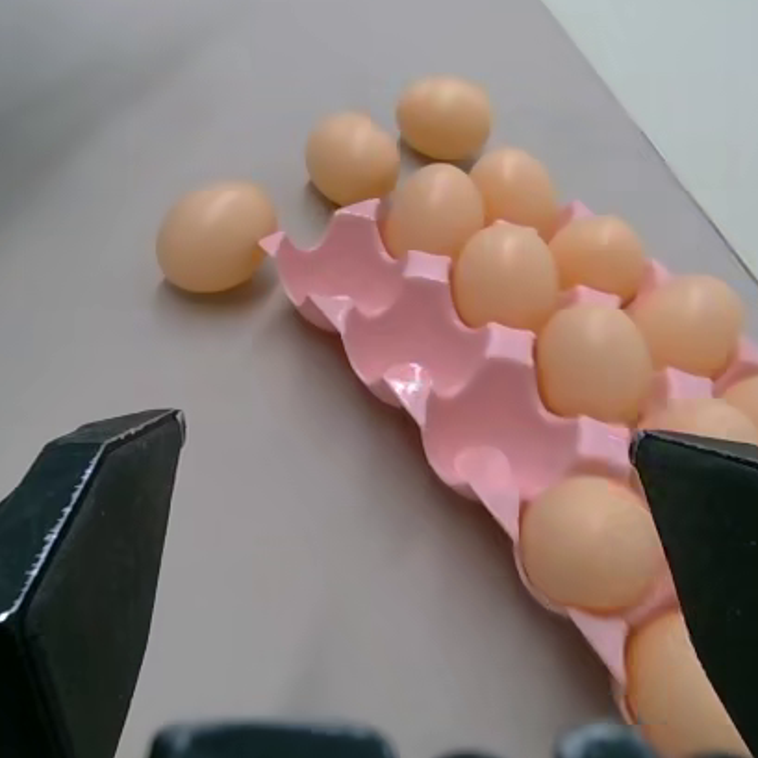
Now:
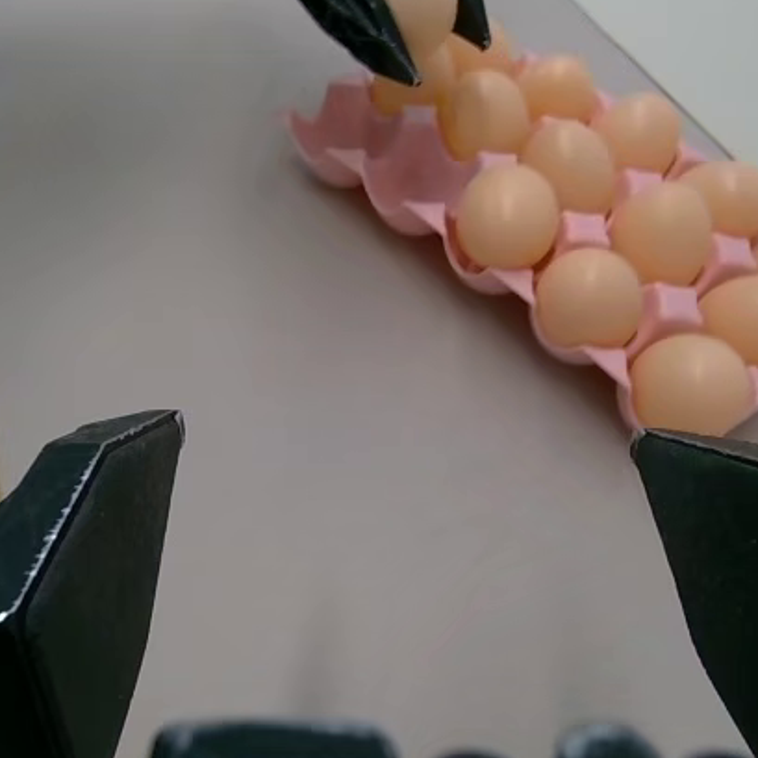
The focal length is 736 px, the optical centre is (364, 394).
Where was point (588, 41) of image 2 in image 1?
[656, 191]
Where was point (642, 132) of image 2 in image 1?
[695, 323]
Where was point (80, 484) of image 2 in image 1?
on the gripper
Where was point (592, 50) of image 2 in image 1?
[658, 202]
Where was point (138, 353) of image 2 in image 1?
hidden
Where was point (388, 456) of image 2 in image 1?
[290, 714]
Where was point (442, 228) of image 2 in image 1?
[419, 417]
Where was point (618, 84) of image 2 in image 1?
[682, 245]
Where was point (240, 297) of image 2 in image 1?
hidden
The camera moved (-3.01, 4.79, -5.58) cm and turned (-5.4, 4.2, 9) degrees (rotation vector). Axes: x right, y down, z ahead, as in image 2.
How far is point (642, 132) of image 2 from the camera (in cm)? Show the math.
Same point in image 1: (695, 323)
Lens distortion: small
Corrected for the turn = (695, 323) rotated by (5.4, -4.2, -9) degrees = (617, 209)
Shift in y = 209 - 132 = 77 px
Pixels from centre = 209 - 394 = -185 px
Depth = (focal length * move down - pixels from centre * move ahead) / shift = (736 * 4.79 - (-185) * (-5.58)) / 77 = (3525.44 - 1032.3) / 77 = 2493.14 / 77 = 32.4 cm
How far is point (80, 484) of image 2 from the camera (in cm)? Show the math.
Same point in image 1: it moves with the camera, so can't triangulate
Depth by eye: about 6.9 cm
